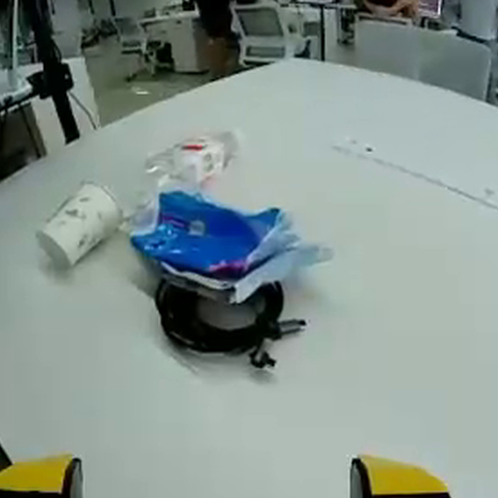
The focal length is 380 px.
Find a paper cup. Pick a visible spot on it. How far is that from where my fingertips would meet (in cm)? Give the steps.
Where the fingertips would meet: pixel (238, 446), depth: about 12.8 cm
Paper cup: pixel (89, 217), depth: about 38.2 cm
Ahead = object depth - fingertip depth = 38.2 - 12.8 = 25.4 cm
Right of the fingertips: about -13.4 cm
Down from the fingertips: about -13.3 cm
Total distance = sqrt(ahead^2 + right^2 + down^2) = sqrt(25.4^2 + (-13.4)^2 + (-13.3)^2) = 31.6 cm
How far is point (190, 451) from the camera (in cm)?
24.2
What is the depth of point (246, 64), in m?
2.62
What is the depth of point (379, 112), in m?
0.64
